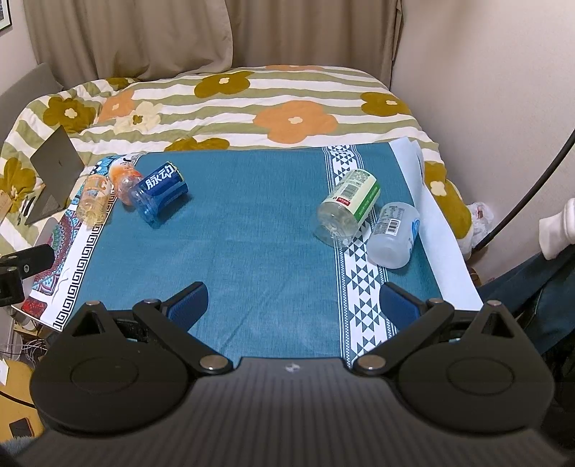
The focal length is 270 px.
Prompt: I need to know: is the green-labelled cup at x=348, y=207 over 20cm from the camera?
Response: yes

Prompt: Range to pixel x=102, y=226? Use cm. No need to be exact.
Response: approx. 39cm

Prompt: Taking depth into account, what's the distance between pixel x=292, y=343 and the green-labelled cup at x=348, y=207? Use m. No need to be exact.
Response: approx. 0.18m

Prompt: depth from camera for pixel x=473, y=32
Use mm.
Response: approx. 587mm

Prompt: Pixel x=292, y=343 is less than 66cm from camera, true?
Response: yes

